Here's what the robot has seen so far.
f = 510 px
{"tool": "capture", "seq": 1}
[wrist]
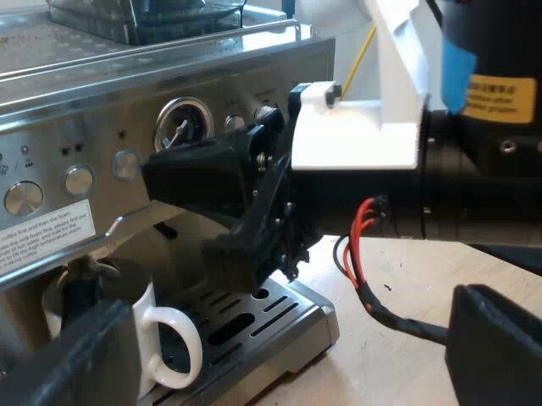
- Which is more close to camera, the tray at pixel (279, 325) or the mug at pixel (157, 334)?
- The mug is in front.
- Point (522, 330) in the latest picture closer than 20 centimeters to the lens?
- Yes
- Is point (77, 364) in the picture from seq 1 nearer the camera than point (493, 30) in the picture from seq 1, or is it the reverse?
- Point (77, 364) in the picture from seq 1, by the look of it.
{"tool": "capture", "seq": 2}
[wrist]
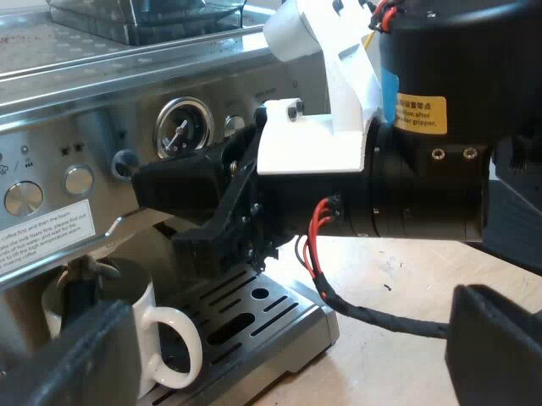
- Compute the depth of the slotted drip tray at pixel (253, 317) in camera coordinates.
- It's 50.8 centimeters away.
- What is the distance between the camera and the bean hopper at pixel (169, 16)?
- 36.3 centimeters.
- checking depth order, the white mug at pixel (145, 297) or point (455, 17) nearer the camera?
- Point (455, 17) is closer.
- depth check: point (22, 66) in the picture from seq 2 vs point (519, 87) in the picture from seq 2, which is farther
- Point (22, 66) in the picture from seq 2 lies farther out.
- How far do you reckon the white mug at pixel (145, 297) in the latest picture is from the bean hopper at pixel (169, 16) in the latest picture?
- About 20.4 centimeters.
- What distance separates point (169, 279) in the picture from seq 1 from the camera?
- The depth is 51.0 centimeters.
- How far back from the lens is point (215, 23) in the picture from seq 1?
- Point (215, 23) in the picture from seq 1 sits about 39.1 centimeters away.
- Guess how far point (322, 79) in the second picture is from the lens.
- Somewhere near 40.7 centimeters.
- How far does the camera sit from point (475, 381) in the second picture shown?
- It's about 10.7 centimeters away.
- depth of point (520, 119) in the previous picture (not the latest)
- Estimated at 16.6 centimeters.
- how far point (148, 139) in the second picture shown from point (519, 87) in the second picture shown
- About 20.5 centimeters, straight-line.
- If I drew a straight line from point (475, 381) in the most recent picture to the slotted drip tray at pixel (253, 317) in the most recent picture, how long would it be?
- Best guess: 41.2 centimeters.
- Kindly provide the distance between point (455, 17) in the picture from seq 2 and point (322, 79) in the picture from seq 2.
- About 23.9 centimeters, straight-line.
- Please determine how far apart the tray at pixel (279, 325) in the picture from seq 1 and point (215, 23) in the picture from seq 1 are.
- It's about 27.6 centimeters.
